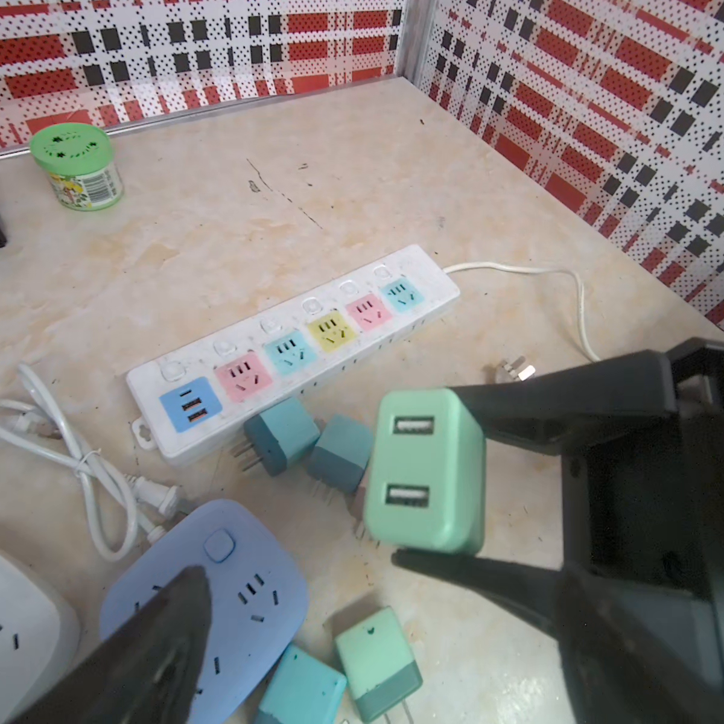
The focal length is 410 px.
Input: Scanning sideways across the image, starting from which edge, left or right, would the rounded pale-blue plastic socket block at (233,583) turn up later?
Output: right
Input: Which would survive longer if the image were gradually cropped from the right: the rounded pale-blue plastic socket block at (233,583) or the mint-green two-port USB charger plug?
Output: the rounded pale-blue plastic socket block
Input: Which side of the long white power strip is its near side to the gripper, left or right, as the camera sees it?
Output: right
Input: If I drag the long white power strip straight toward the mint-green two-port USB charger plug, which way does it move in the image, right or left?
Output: right
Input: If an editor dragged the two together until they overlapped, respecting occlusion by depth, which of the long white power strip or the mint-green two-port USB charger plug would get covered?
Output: the long white power strip
